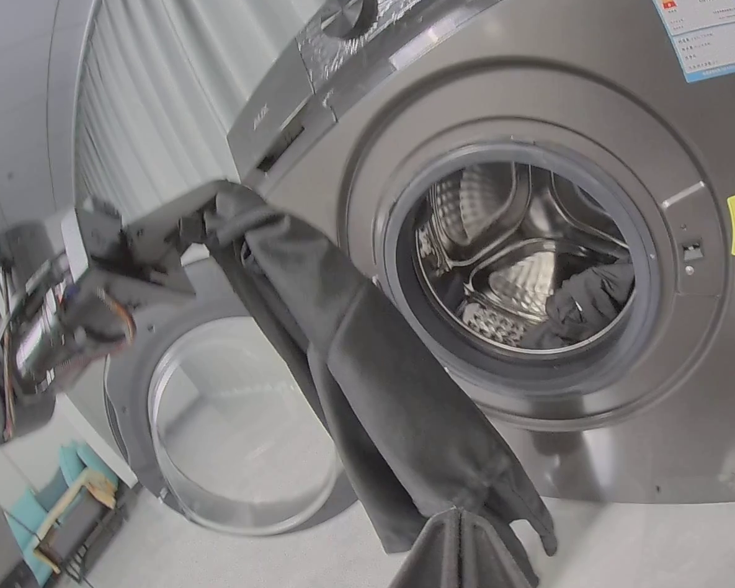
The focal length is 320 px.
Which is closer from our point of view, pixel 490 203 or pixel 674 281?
pixel 674 281

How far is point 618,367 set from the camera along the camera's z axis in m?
0.282

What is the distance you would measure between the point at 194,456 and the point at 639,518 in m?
0.744

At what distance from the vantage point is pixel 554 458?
1.358 feet

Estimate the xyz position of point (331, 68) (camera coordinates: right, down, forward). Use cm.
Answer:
(-4.8, -23.9, 31.9)

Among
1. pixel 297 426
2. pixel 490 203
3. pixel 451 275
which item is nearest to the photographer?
pixel 297 426

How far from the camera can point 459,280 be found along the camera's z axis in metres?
0.720

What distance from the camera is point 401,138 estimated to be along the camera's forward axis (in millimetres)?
332

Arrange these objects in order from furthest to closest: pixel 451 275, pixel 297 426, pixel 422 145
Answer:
pixel 451 275, pixel 297 426, pixel 422 145

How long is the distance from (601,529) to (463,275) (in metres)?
0.606

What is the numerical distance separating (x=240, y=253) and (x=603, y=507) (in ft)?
2.199

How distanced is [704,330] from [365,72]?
42.8cm

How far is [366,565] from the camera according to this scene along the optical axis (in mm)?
604

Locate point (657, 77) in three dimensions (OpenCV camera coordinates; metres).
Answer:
(0.198, -0.176, 0.157)

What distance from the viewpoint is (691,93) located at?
0.144m

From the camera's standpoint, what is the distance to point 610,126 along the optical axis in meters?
0.203

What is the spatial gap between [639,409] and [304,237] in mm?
412

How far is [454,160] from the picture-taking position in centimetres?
30.1

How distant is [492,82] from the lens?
247mm

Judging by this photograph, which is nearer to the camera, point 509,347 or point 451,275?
point 509,347

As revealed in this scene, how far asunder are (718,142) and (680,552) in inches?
22.55

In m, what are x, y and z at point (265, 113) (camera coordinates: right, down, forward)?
(-0.143, -0.238, 0.413)

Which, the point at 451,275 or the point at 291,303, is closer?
the point at 291,303
